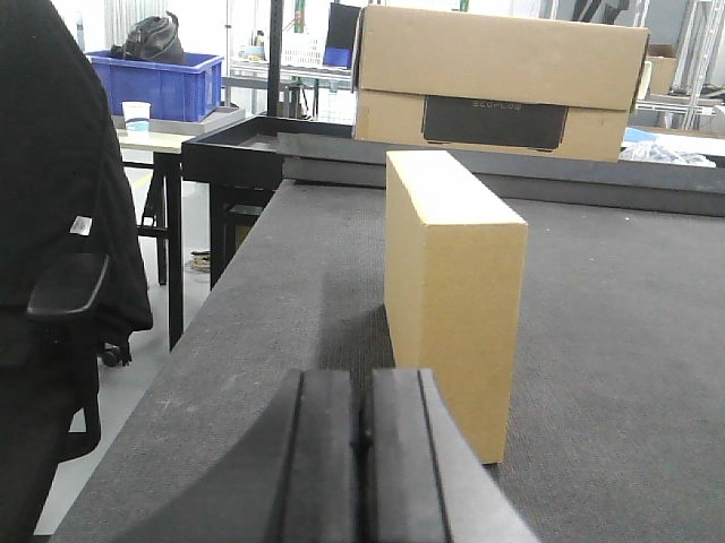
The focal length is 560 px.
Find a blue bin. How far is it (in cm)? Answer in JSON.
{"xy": [160, 85], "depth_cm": 160.7}
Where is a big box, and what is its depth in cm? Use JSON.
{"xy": [499, 74], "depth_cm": 94.1}
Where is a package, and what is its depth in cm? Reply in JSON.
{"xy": [453, 294], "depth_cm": 29.5}
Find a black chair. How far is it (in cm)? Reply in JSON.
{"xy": [60, 264], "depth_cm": 86.5}
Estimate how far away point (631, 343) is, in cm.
50.5
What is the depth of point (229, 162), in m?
1.424
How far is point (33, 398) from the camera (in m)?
0.955
